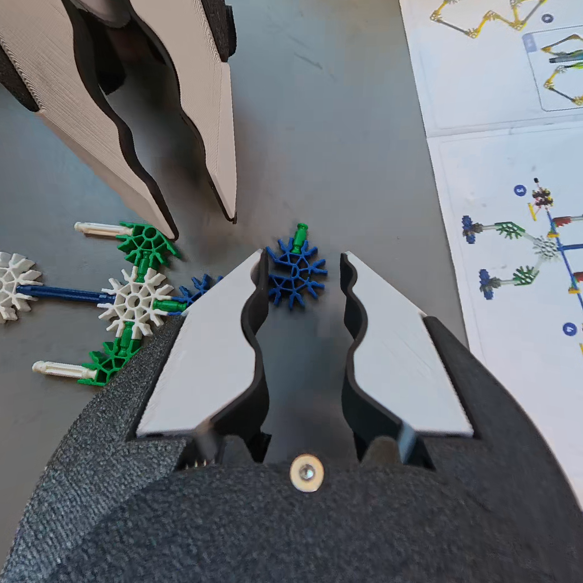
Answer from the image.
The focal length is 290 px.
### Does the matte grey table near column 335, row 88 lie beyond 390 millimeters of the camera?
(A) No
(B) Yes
A

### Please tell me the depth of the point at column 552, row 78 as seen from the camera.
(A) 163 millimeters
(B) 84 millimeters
A

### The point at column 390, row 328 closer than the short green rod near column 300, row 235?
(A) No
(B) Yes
B

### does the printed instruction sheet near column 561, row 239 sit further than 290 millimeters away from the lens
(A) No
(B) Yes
A

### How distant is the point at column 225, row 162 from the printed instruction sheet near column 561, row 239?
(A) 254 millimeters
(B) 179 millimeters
B

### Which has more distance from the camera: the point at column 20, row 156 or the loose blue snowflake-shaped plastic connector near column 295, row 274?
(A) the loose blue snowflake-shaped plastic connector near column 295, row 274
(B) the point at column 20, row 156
B

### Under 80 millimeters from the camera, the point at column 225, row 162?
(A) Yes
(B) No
B

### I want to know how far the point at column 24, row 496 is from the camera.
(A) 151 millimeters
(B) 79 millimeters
A

